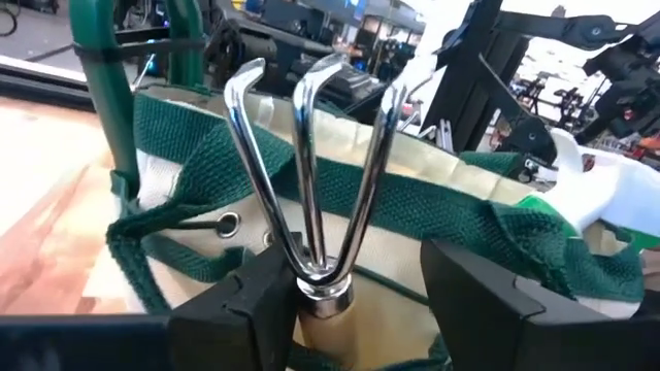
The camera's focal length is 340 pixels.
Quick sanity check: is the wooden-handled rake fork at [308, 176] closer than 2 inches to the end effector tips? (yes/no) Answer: yes
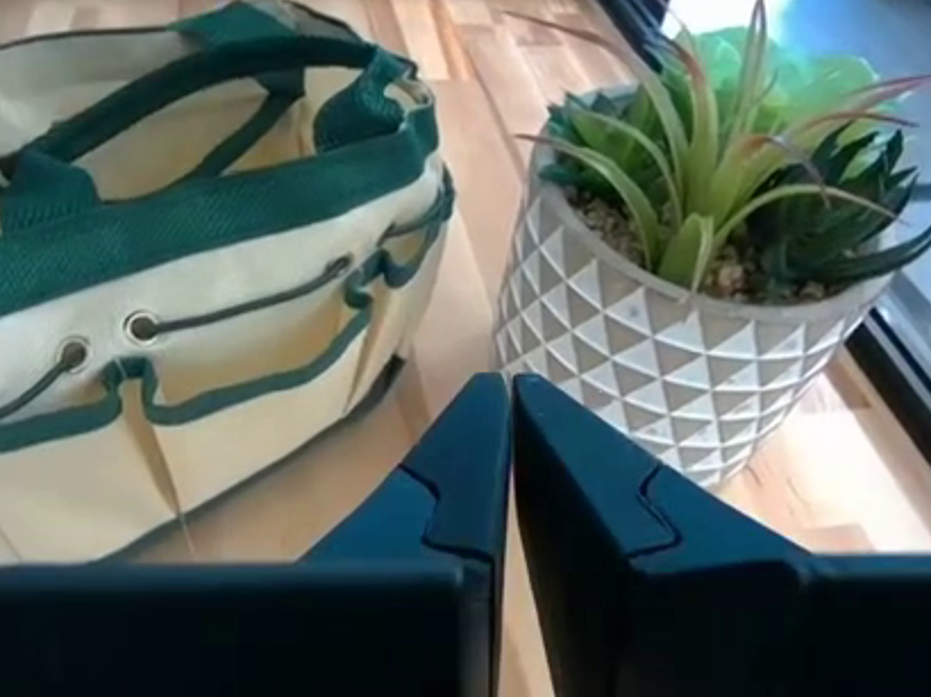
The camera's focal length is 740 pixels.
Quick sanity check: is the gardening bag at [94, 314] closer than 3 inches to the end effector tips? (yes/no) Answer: no
